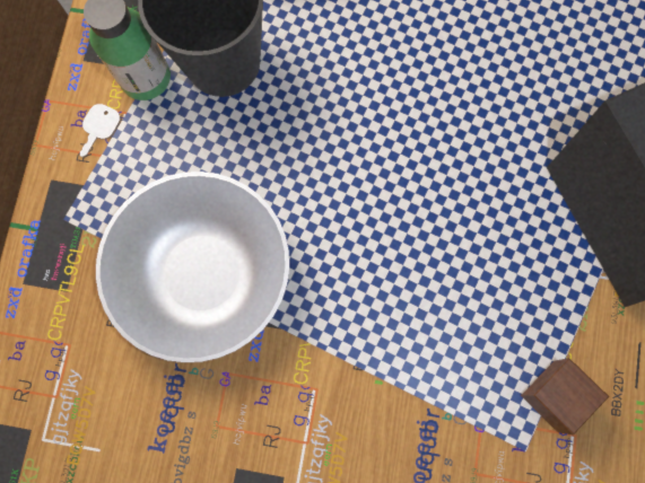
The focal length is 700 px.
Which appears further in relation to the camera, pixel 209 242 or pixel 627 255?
pixel 209 242

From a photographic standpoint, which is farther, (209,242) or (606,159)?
(209,242)

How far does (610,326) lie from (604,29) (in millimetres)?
253

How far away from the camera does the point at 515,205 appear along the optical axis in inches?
22.19

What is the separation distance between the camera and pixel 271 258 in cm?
53.9

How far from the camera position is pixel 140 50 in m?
0.525

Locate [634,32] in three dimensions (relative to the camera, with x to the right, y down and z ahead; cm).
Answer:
(26.5, -17.8, 59.5)

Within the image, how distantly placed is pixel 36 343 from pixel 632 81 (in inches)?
20.87

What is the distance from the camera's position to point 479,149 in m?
0.575

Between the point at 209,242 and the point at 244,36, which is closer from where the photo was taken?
the point at 244,36

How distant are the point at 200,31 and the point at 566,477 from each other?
460 millimetres

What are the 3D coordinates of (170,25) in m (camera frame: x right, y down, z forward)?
(-0.120, -0.170, 0.553)

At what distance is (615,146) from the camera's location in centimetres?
45.3

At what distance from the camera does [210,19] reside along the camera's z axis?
58.7 centimetres

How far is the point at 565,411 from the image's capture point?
1.609 feet

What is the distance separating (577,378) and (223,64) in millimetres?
343

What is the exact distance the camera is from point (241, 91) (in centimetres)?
59.2

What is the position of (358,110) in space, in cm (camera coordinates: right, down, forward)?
(3.0, -11.0, 58.6)

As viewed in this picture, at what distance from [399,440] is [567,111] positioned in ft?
0.989

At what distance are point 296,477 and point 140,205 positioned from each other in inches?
9.39

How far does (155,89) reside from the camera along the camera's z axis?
582 mm
